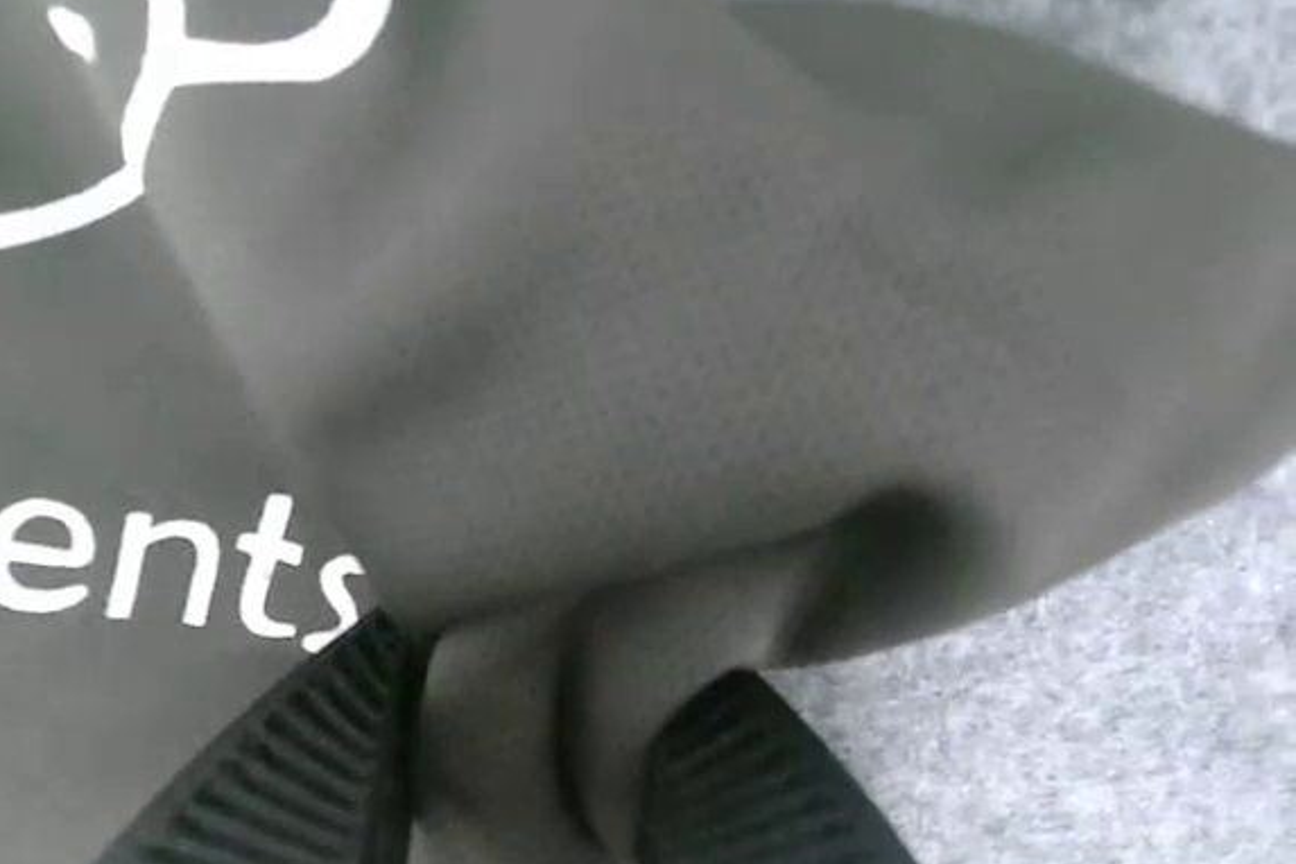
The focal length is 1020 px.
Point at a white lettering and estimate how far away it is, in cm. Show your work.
Pixel: (1, 550)
Edges: (36, 498), (36, 611)
Size in the image = 611 - 498 = 113 px
Actual size ≈ 1.4 cm
Distance from the camera = focal length × actual size / size in the image = 1020 × 1.4 / 113 = 12.6 cm
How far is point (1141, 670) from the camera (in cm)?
15.1
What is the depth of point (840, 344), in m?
0.10
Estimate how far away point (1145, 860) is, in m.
0.16
